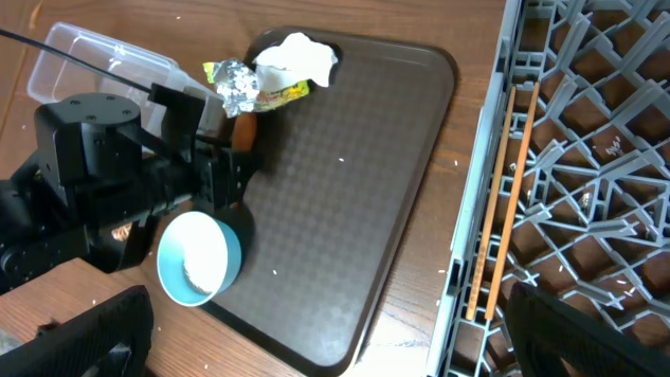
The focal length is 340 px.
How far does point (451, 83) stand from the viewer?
1.287 ft

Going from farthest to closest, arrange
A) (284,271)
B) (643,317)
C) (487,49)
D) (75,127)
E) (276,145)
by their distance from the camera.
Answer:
(276,145) → (284,271) → (487,49) → (643,317) → (75,127)

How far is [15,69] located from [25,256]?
0.78 meters

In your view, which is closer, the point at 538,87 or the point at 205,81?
the point at 538,87

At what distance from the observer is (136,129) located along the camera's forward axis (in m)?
0.29

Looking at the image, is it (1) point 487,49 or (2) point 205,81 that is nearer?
(1) point 487,49

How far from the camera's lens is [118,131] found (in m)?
0.27

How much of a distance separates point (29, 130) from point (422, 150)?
2.677ft

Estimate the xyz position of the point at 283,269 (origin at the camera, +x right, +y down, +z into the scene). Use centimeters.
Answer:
(-6.7, 10.4, 44.0)

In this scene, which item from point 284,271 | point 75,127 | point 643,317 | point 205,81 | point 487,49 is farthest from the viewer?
point 205,81

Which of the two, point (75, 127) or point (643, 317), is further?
point (643, 317)

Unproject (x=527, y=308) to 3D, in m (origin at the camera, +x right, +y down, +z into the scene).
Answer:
(0.044, 0.028, 0.079)

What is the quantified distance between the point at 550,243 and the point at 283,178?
312 millimetres

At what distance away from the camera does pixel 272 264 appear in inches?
17.62

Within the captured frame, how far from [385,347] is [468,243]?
0.17 metres

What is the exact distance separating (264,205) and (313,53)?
0.697 ft

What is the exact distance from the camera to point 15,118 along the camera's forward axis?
0.74 metres

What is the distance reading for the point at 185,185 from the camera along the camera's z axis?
0.37m

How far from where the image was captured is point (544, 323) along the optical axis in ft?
0.24

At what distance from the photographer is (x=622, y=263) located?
302 mm

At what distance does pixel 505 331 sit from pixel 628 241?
0.31 metres

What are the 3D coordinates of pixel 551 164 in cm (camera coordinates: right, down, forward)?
(21.0, -2.3, 33.3)

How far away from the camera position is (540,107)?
347mm
